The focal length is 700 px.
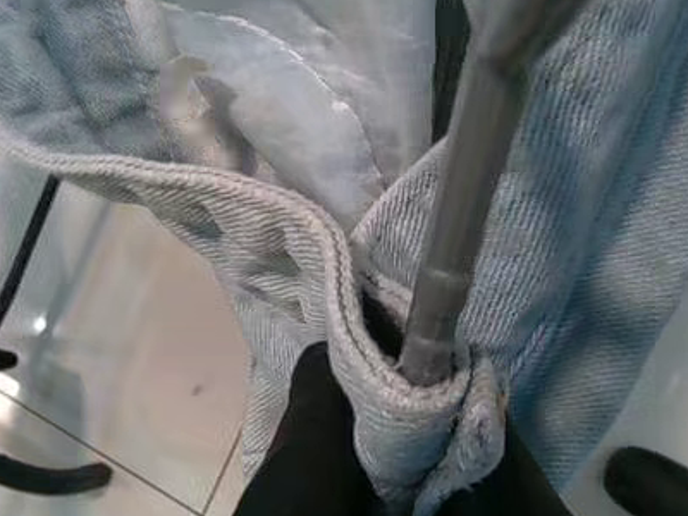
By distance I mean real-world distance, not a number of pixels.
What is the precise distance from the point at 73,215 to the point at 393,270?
2.785ft

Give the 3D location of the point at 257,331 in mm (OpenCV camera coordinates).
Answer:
(-15, 12, 117)

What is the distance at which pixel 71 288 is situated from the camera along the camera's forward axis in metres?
0.843

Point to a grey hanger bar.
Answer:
[479,147]

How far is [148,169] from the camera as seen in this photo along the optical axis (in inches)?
4.03

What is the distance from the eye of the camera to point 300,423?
0.073m

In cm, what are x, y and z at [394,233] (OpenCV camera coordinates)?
(0.6, -0.3, 7.8)

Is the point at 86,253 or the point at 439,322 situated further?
the point at 86,253

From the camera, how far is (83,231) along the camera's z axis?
2.775 ft

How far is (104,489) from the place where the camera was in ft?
2.650

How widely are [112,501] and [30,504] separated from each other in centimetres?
11.5

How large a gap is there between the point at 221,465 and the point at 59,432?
21.7 cm

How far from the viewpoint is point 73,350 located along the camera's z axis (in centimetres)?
83.4

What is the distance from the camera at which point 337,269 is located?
7.5cm

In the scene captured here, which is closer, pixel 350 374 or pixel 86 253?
pixel 350 374

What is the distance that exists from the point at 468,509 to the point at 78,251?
852 millimetres

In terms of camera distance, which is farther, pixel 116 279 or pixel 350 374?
pixel 116 279

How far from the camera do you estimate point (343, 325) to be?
2.67 inches
